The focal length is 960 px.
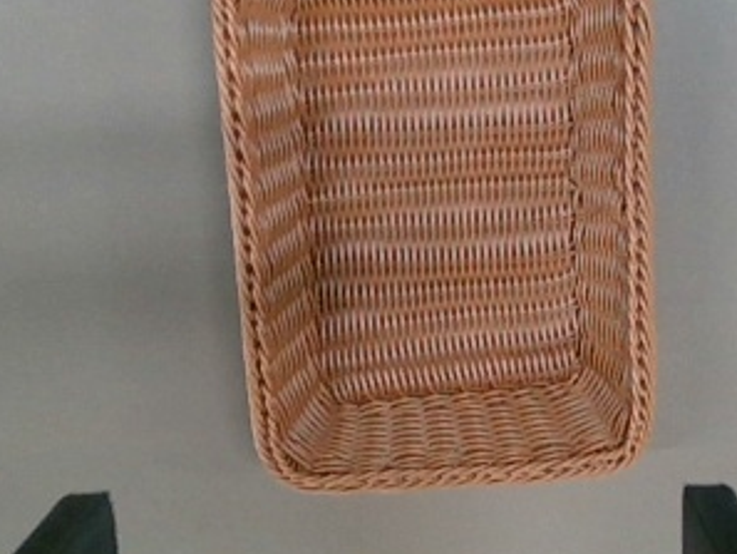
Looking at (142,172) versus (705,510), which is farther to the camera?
(142,172)

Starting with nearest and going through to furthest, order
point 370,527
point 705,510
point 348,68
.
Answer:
point 705,510 < point 348,68 < point 370,527

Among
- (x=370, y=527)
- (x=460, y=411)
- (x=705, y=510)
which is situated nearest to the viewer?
(x=705, y=510)

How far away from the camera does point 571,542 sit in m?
0.681

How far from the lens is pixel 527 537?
2.240 feet

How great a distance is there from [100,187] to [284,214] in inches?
4.92

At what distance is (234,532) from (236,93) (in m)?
0.316

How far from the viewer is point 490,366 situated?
0.650m

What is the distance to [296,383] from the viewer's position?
645mm

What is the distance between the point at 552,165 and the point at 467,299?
10.5 cm

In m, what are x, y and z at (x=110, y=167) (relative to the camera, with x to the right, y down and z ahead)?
(-0.166, -0.072, 0.636)

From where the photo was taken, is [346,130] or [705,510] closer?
[705,510]

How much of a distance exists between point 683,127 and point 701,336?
0.462 ft

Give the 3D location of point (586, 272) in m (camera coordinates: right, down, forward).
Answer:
(0.141, -0.003, 0.614)

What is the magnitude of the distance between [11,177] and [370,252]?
0.782 feet

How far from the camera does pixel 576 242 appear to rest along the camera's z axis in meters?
0.616

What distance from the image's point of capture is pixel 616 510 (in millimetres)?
670

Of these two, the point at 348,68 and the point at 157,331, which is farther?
the point at 157,331

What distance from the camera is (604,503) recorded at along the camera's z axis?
670 mm

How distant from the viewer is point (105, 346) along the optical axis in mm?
672

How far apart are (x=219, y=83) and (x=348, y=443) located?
247mm

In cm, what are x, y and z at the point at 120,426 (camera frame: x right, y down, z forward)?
(-16.7, 9.9, 68.8)

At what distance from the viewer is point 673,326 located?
2.058 ft
